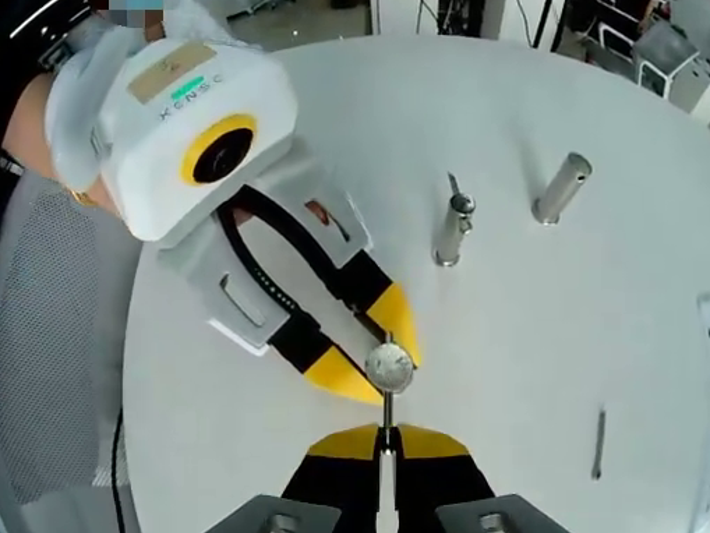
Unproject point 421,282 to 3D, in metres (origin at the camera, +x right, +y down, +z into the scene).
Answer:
(0.044, 0.010, 0.190)

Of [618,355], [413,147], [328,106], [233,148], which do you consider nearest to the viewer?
[233,148]

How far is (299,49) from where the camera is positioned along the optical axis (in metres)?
0.360

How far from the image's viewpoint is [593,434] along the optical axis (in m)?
0.129

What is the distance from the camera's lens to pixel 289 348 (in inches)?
4.86

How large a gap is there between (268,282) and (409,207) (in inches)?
5.09

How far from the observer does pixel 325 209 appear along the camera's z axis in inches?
5.24

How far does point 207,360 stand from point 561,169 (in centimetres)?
27.9

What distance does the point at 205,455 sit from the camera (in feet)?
0.520

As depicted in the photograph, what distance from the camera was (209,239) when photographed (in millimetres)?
116

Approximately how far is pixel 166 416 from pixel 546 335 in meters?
0.283

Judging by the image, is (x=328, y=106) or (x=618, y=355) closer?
(x=618, y=355)

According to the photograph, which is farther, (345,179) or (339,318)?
(345,179)

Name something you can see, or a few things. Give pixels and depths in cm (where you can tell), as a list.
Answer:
- metal pin (388, 363): 11.2 cm
- bench (536, 331): 16.7 cm
- spare cotter pin (599, 443): 12.5 cm
- thin cotter pin (385, 408)

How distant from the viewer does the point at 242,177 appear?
11.2cm

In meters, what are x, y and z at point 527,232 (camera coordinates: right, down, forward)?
(0.129, -0.029, 0.196)

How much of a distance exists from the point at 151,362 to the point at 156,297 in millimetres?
55

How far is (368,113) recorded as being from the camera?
0.874 feet
